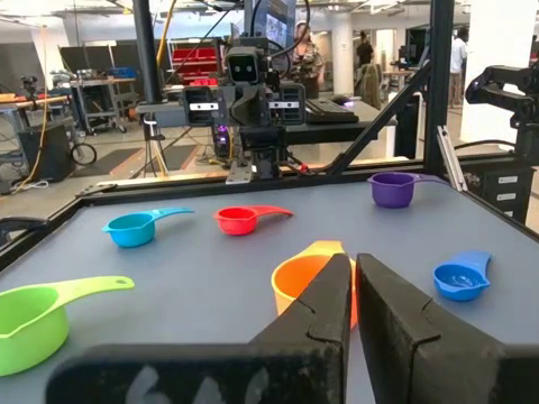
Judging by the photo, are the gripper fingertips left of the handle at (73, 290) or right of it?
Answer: right
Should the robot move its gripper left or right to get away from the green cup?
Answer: right
